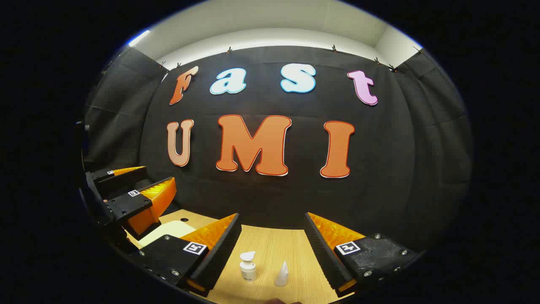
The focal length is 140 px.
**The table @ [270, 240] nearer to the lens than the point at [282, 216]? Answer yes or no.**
yes

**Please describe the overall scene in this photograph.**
A wooden tabletop stands before a black backdrop on which large colourful letters are mounted. Black gripper parts with orange fingers and small square markers extend into the view, and a small white bottle stands on the table beside another small pale object. A pale wall and ceiling are visible above the backdrop.

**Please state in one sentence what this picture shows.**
The picture shows a fisheye view of black and orange grippers over a wooden table holding small pale items, with the words "Fast UMI" displayed on a black backdrop.

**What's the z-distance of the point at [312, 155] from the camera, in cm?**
56.0

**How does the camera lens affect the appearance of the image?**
Strong fisheye distortion with dark surrounding edges.

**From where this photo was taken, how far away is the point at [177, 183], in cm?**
65.1

